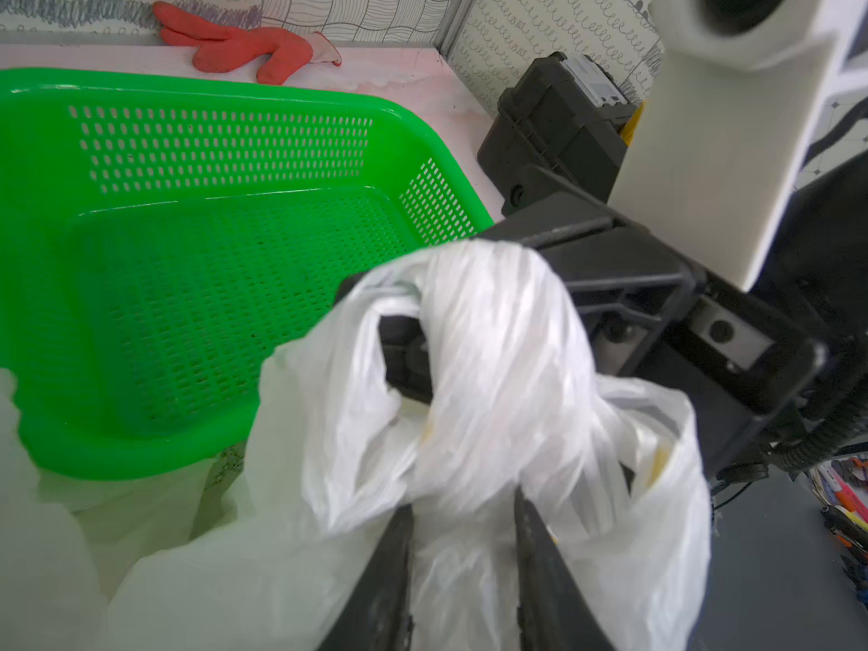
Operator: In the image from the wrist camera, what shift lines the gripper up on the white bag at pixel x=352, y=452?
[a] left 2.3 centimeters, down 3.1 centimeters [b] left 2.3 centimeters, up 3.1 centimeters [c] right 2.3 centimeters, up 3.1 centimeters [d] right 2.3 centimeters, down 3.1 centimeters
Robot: b
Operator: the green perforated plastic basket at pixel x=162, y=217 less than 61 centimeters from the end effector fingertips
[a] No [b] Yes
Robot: b
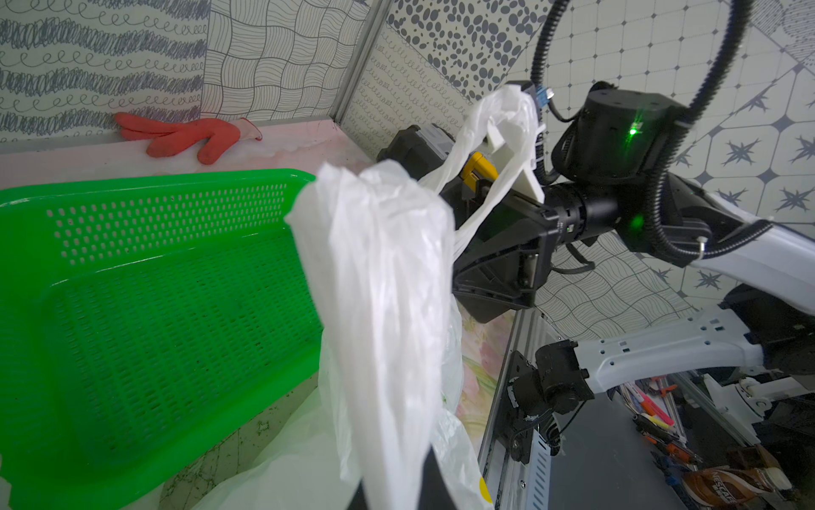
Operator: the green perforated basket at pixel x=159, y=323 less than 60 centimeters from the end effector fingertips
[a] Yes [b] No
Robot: a
